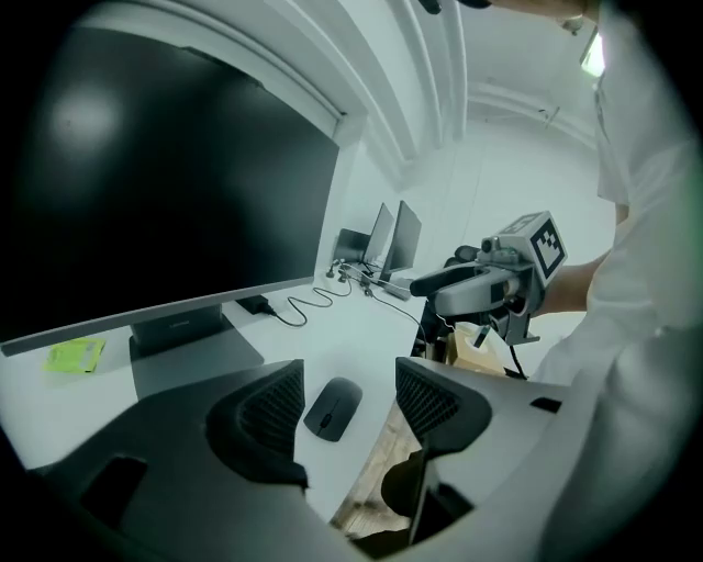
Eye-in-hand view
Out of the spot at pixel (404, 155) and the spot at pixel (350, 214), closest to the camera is the spot at pixel (350, 214).
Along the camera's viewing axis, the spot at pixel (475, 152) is 1336 millimetres out.
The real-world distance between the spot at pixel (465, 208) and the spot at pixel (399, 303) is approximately 1552 millimetres.
